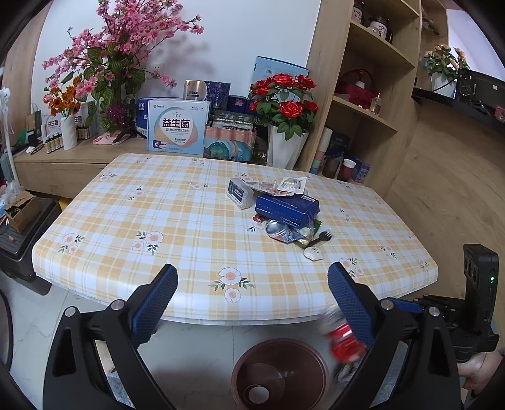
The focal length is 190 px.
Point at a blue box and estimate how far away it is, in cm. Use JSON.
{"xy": [299, 209], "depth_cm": 40.9}
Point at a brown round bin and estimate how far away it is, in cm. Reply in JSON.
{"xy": [284, 370], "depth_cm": 51.2}
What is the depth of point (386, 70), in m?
0.66
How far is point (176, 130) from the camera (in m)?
0.74
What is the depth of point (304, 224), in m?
0.41
